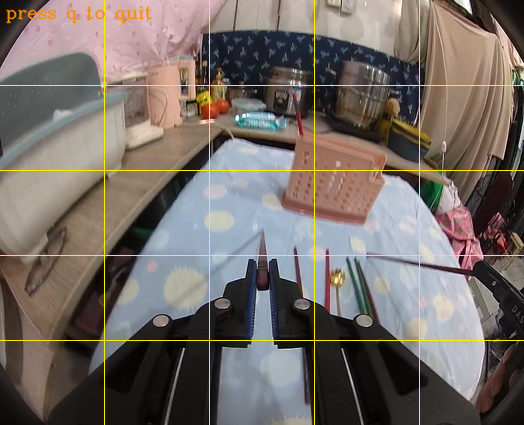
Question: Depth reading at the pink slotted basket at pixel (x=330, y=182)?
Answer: 34.9 cm

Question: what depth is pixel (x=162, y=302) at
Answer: 22.3 cm

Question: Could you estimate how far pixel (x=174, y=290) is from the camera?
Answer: 24.0 cm

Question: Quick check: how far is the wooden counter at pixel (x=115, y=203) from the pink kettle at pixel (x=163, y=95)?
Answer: 44.0 cm

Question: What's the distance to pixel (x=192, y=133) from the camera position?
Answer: 57.4 cm

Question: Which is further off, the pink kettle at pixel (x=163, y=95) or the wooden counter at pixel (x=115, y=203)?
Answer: The pink kettle

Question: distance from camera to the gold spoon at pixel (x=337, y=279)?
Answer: 27.4 cm

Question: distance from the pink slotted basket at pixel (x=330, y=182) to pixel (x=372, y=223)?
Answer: 14.6 cm

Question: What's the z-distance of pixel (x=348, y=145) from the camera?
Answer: 35.4 cm

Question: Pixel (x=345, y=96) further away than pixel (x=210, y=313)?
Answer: Yes

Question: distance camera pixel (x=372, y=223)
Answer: 39.5 cm

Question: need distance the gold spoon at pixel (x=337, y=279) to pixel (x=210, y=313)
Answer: 25.3 cm

